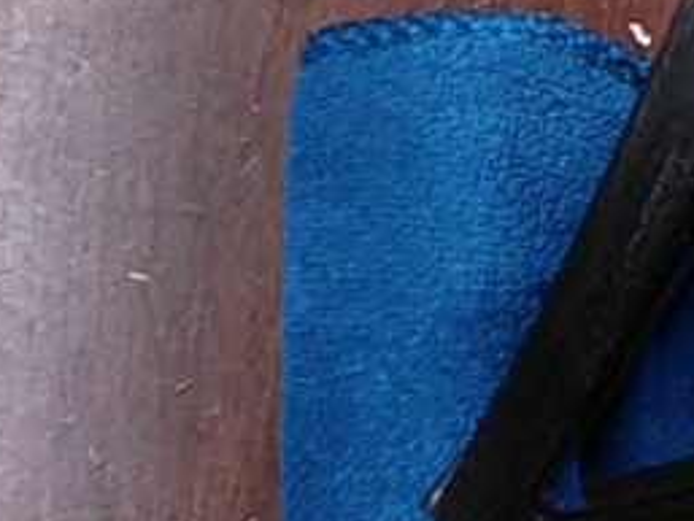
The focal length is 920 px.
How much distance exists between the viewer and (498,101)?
0.11 meters

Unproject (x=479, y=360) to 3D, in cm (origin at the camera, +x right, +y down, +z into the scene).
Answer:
(1.6, 1.2, 11.2)

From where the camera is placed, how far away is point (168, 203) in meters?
0.14

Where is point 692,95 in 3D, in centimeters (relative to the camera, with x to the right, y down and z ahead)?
(3.2, -1.6, 8.1)

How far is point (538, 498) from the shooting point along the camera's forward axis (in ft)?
0.35

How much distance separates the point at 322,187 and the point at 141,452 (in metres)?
0.05

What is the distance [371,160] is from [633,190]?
0.04 metres

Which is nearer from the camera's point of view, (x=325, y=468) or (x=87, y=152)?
(x=325, y=468)

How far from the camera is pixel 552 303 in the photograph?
0.10 meters

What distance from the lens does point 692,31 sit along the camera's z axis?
0.260ft

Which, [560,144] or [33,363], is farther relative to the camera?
[33,363]

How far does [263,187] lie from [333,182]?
0.02 metres

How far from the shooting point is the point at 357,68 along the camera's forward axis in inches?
4.84

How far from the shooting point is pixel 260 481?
0.464 feet

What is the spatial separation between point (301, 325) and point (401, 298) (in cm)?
1.7

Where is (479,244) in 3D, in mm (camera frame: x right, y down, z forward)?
(16, -2, 113)

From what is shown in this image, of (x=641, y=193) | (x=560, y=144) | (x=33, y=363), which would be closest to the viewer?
(x=641, y=193)

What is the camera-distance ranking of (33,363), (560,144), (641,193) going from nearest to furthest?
1. (641,193)
2. (560,144)
3. (33,363)

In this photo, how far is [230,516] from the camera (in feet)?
0.46

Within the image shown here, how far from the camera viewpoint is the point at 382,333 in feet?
0.39

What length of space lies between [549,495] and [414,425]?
19 millimetres

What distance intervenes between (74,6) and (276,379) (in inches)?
2.79

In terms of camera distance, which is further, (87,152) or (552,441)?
(87,152)
